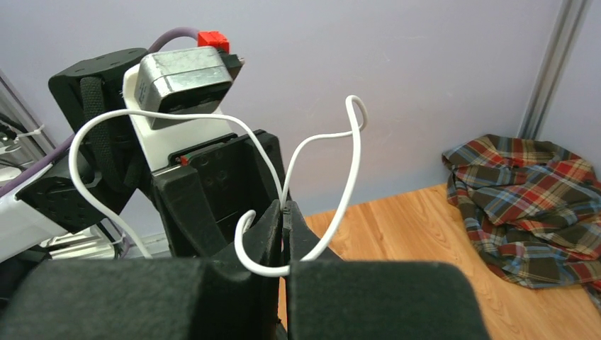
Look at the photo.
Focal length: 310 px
Tell me the distance between the camera and pixel (253, 189). (Unit: meters)
Roughly 0.206 metres.

I want to know how far pixel (193, 255) is from pixel (253, 189). (Unit: meters)
roughly 0.056 metres

I'd like to know which is nearer the camera: pixel (463, 193) or pixel (193, 255).
Should be pixel (193, 255).

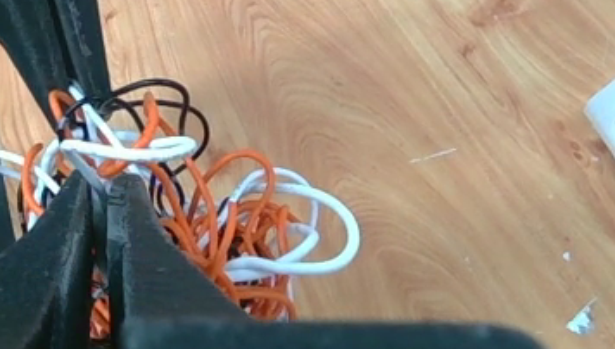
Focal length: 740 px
Tell me the distance between the camera and pixel (520, 223). (Unit: meters)
Roughly 0.363 metres.

I want to know how far pixel (249, 208) is from pixel (520, 223). (Unit: meters)
roughly 0.210 metres

I'd like to know which is nearer the camera: pixel (152, 299) or pixel (349, 182).
Should be pixel (152, 299).

